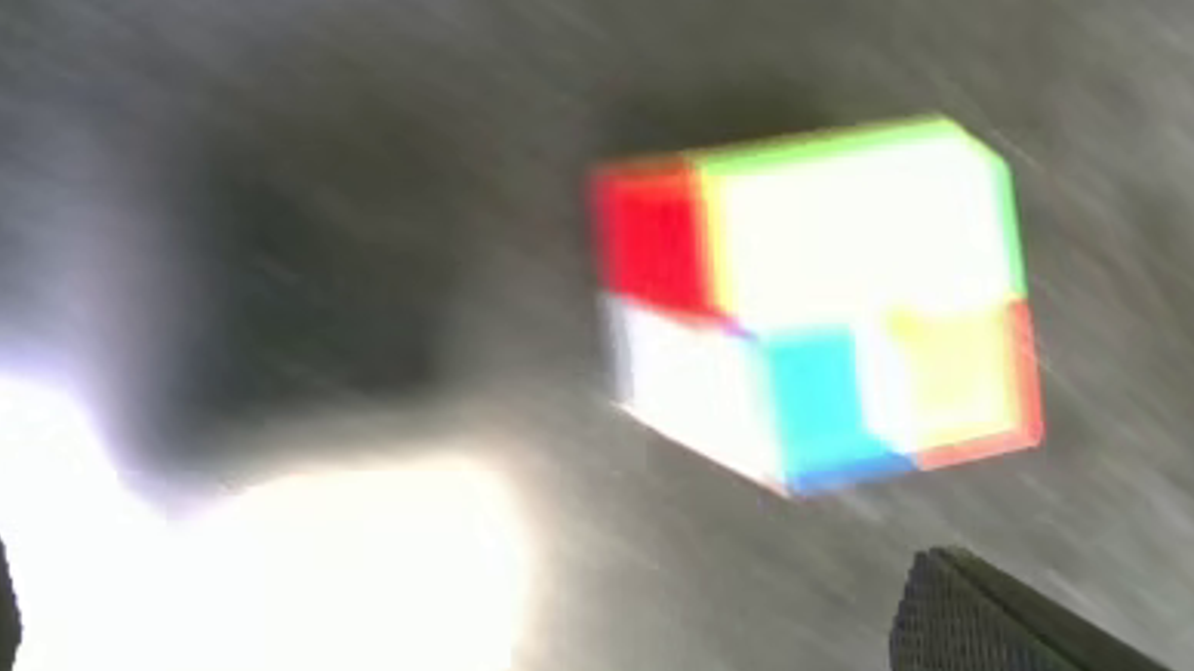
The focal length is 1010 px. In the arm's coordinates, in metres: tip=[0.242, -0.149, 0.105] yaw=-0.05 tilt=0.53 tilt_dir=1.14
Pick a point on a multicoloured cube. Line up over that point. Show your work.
Multicoloured cube: at (826, 303)
Where the gripper would land: (352, 395)
Error right in the picture ≈ 0.073 m
Error up in the picture ≈ 0.023 m
Picture right, in the arm's axes = (cos(yaw), sin(yaw)) = (cos(-0.05), sin(-0.05)) = (0.999, -0.050)
Picture up, in the arm's axes = (-sin(yaw), cos(yaw)) = (0.050, 0.999)
Move = error right × picture right + error up × picture up = 0.073 × (0.999, -0.050) + 0.023 × (0.050, 0.999) = (0.074, 0.019) m
New position = tip + move = (0.242, -0.149) + (0.074, 0.019) = (0.316, -0.130) m
Distance to move = √(0.074² + 0.019²) = 0.076 m
Lined up before moving (within 0.02 m)? 0.076 ≥ 0.02, so no
